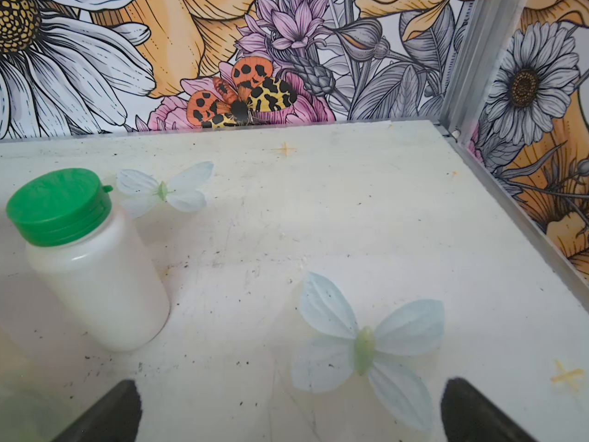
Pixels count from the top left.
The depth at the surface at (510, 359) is 20 cm.
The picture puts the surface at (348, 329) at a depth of 22 cm.
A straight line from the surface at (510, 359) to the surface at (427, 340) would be 5 cm long.
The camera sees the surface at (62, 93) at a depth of 40 cm.
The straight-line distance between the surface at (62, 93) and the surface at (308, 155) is 33 cm.
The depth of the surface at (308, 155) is 37 cm.
